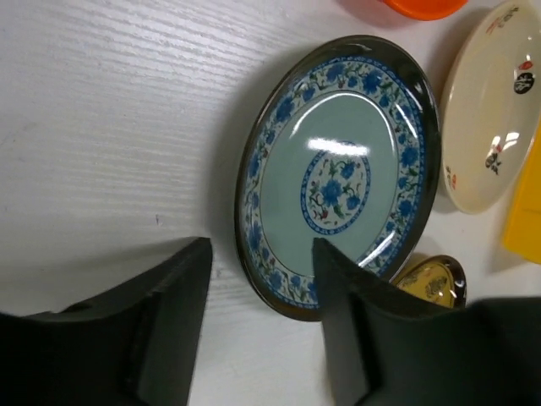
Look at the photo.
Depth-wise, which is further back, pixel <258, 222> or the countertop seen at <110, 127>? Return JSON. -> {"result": "pixel <258, 222>"}
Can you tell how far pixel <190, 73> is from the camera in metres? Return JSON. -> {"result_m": 0.127}
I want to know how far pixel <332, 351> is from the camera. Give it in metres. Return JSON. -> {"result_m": 0.099}
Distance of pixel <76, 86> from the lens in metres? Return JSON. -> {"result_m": 0.108}
